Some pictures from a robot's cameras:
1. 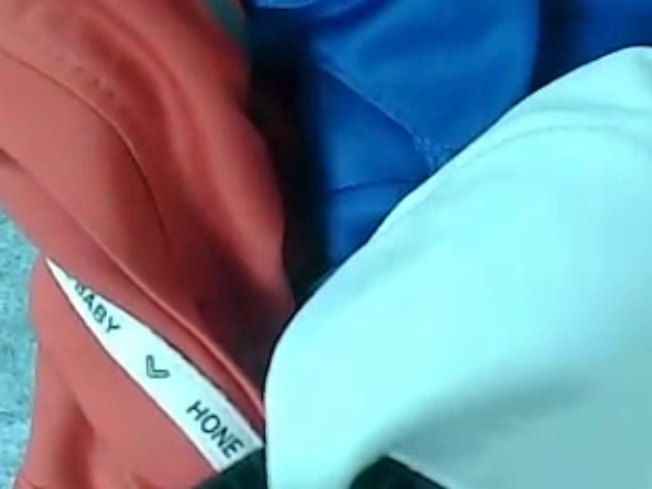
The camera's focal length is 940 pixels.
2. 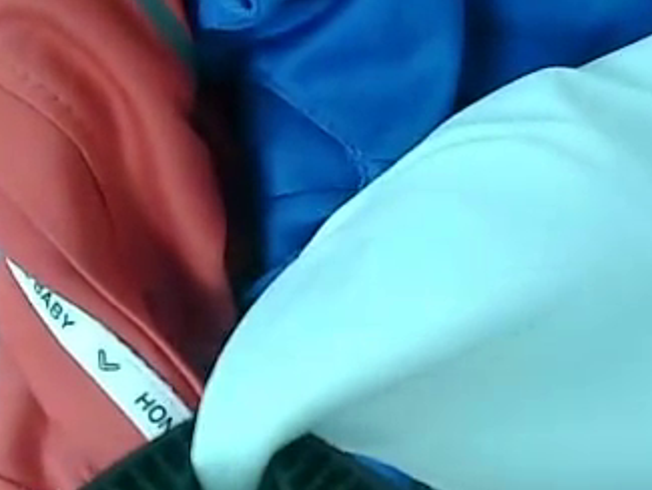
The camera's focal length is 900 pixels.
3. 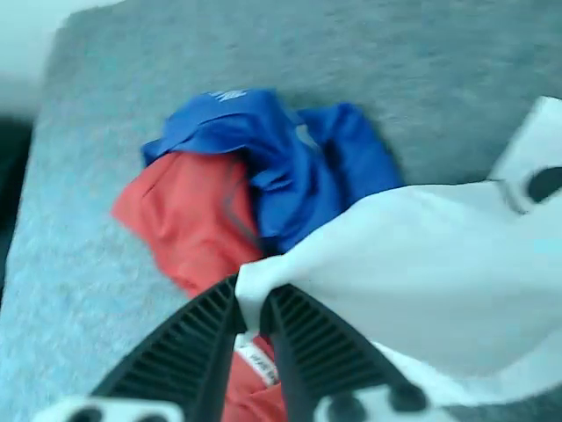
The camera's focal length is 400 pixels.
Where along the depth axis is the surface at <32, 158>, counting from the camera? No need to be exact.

About 0.48 m

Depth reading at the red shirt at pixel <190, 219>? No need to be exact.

About 0.27 m

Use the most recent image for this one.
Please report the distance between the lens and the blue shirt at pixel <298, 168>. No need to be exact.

About 0.26 m

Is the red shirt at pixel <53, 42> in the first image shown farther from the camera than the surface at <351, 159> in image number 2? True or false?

False

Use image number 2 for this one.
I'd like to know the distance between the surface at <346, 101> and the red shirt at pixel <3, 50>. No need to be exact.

About 0.07 m

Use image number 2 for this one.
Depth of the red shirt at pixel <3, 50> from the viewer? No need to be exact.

About 0.17 m

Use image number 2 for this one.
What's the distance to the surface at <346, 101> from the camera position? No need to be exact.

About 0.19 m

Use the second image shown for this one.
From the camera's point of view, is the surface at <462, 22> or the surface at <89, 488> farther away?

The surface at <462, 22>

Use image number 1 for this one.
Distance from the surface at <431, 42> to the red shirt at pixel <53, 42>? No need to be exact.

About 0.07 m

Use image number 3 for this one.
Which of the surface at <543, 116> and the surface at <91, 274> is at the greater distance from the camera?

The surface at <91, 274>

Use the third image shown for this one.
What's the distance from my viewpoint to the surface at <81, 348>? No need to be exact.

About 0.37 m

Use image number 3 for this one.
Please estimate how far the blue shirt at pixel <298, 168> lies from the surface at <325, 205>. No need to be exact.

About 0.03 m

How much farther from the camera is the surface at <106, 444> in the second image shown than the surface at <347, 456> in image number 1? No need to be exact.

0.05 m

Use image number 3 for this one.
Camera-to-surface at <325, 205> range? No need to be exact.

About 0.26 m

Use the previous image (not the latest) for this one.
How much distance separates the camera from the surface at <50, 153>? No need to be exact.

About 0.17 m

